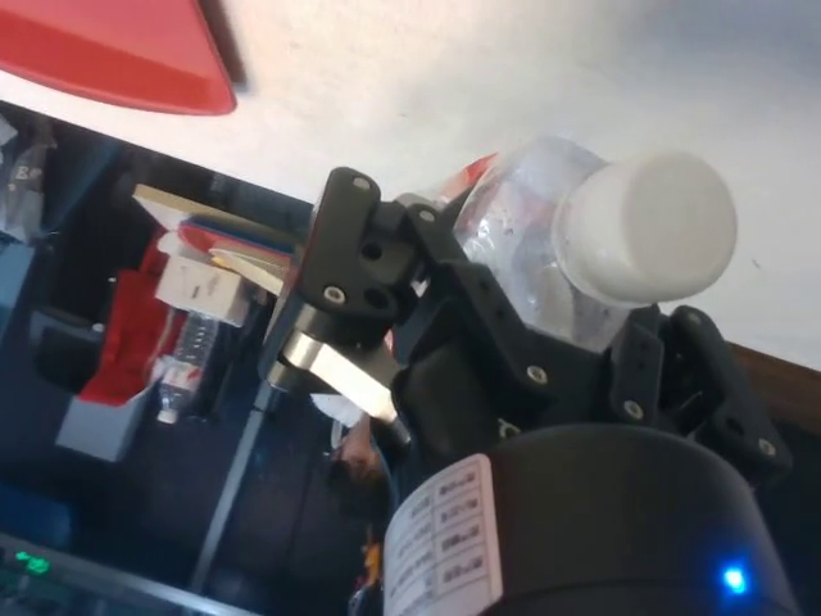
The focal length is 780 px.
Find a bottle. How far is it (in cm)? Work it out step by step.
Position in the image: (181, 381)
Endpoints: (165, 421), (206, 318)
Apparent span = √((206 − 165)² + (421 − 318)²) = 111 px
Physical span ≈ 22.4 cm
Depth = focal length × physical span / apparent span = 780 × 22.4 / 111 = 157.4 cm
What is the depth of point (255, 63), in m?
0.437
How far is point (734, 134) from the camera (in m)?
0.345
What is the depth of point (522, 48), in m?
0.330
